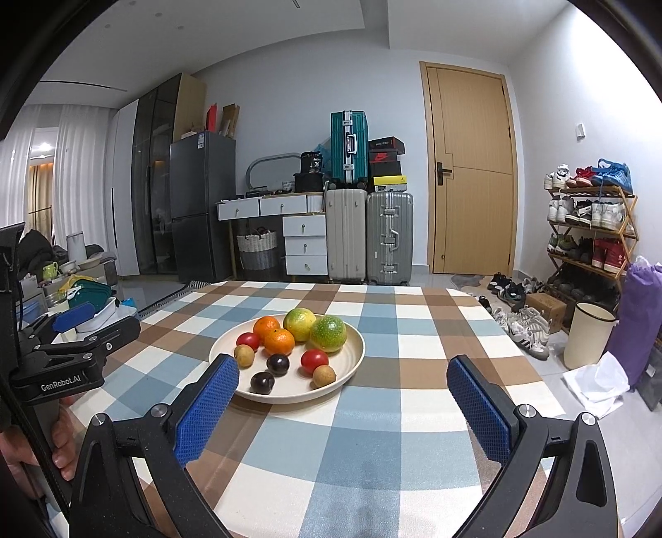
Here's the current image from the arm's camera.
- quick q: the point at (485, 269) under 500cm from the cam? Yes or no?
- Yes
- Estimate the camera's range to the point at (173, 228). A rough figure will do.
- 208cm
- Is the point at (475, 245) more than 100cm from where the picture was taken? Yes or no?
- Yes
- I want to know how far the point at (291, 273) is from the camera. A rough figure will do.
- 211cm
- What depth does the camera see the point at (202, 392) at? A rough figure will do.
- 7cm
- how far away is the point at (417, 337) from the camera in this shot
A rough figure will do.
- 38cm
